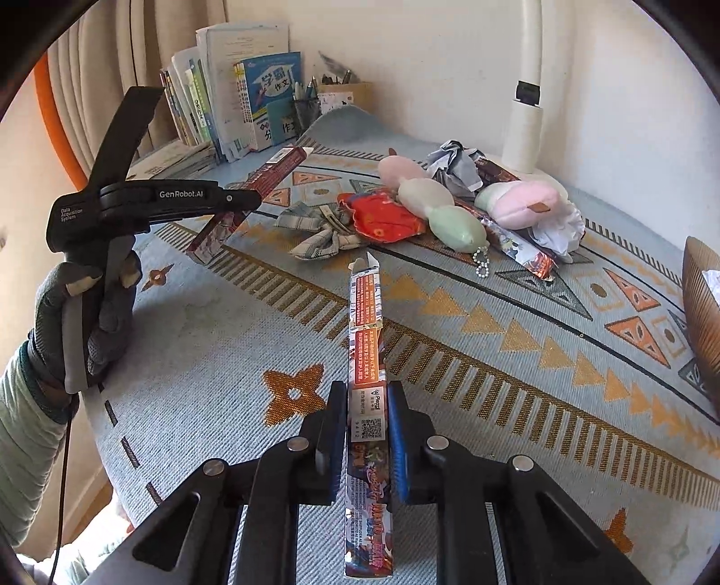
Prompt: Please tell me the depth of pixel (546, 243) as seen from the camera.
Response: 17.1 centimetres

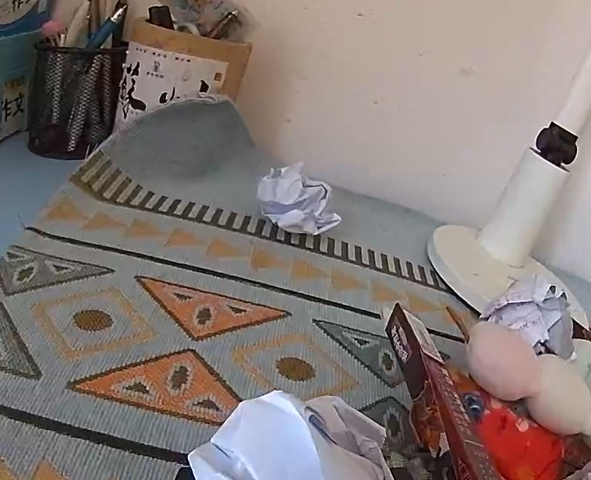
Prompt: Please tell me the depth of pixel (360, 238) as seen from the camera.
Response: 38.0 centimetres

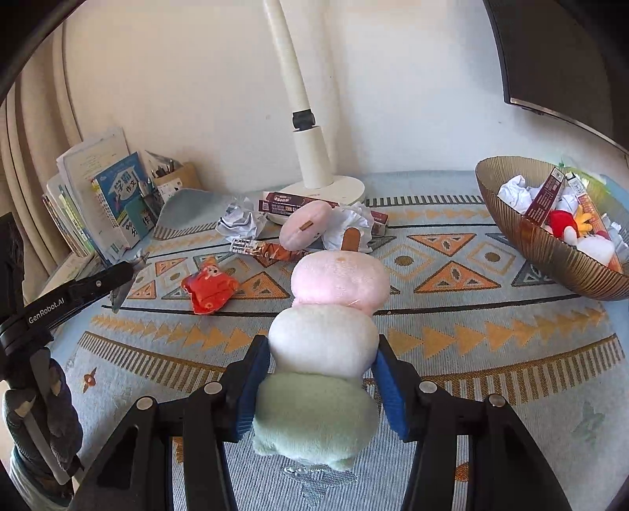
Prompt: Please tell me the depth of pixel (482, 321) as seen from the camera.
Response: 15.9 centimetres

